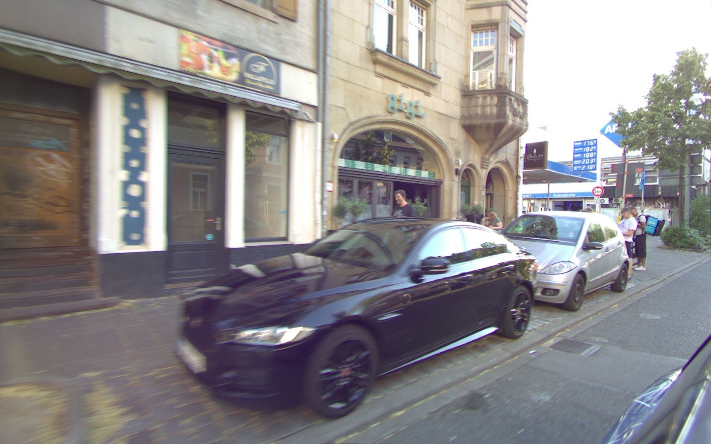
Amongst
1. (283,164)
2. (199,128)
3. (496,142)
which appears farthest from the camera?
(496,142)

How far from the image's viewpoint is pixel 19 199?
5.65 m

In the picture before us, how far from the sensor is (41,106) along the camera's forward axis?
578 centimetres

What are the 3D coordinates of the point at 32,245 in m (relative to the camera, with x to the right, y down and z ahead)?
(-4.96, 0.41, 5.72)

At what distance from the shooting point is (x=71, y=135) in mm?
6022

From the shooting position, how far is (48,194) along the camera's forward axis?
5857 mm

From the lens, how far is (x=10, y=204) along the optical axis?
557 centimetres

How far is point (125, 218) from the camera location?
5.61 metres

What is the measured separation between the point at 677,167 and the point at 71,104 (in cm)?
2579

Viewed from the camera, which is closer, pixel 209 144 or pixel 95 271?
pixel 95 271

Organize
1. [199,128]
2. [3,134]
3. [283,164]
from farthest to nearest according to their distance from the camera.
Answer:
[199,128] → [283,164] → [3,134]

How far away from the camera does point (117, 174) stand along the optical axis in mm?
5524

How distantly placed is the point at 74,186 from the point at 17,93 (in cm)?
149

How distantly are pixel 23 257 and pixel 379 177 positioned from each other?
7239mm

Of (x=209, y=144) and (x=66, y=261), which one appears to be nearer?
(x=66, y=261)

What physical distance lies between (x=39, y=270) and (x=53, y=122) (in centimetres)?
227

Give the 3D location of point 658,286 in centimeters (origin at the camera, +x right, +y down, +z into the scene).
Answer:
(694, 149, 830)

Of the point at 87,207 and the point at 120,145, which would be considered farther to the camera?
the point at 87,207

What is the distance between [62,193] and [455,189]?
31.6 ft

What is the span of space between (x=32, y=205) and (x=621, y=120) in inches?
916

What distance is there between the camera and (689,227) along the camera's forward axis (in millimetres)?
17790

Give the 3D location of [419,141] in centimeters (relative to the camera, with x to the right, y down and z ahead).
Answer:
(207, -220, 1110)

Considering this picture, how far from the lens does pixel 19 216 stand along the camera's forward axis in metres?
5.65
